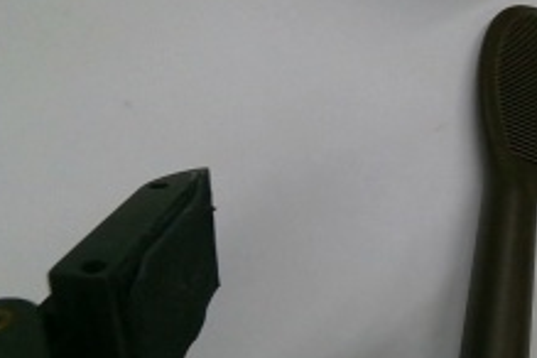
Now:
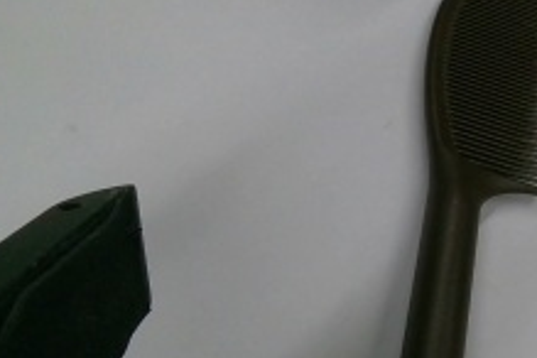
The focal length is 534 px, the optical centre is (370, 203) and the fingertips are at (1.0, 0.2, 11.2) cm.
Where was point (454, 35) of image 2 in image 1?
[503, 54]
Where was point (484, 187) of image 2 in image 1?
out of view
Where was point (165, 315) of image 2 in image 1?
[230, 297]
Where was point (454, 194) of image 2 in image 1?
[513, 187]
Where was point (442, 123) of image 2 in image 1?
[496, 127]
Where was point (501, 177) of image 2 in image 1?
out of view
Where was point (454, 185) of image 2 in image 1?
[512, 179]
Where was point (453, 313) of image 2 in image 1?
[518, 298]
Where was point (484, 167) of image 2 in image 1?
out of view
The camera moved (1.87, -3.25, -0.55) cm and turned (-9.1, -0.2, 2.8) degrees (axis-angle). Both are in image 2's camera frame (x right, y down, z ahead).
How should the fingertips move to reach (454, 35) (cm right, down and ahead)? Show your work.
Match in image 1: (503, 54)
Lens distortion: small
Without the rotation = (503, 54) rotated by (9.1, 0.2, -2.8) degrees = (503, -50)
Shift in y = -50 − 35 = -85 px
Pixels from centre = -50 − 203 = -253 px
Depth = (focal length × move down − pixels from centre × move ahead) / shift = (534 × (-3.25) − (-253) × (-0.55)) / (-85) = (-1735.5 − 139.15) / (-85) = -1874.65 / (-85) = 22.1 cm
Right of the camera = (x − centre x) × depth / focal length = (454 − 370) × 22.1 / 534 = 3.5 cm
Down from the camera = (y − centre y) × depth / focal length = (35 − 203) × 22.1 / 534 = -7.0 cm
Offset = (right, down, depth) − fingertips = (3.5, -7.0, 22.1) − (1.0, 0.2, 11.2) = (2.5, -7.2, 10.9) cm
Would closing now pinch that exact spot? no
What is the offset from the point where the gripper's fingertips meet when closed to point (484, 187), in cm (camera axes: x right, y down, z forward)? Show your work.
Match in image 1: out of view, so can't triangulate
Depth by eye ≈ 18.7 cm
Right of the camera = (x − centre x) × depth / focal length = (484 − 370) × 18.7 / 534 = 4.0 cm
Down from the camera = (y − centre y) × depth / focal length = (187 − 203) × 18.7 / 534 = -0.6 cm
Offset = (right, down, depth) − fingertips = (4.0, -0.6, 18.7) − (1.0, 0.2, 11.2) = (3.0, -0.8, 7.5) cm
Would closing now pinch that exact spot? no
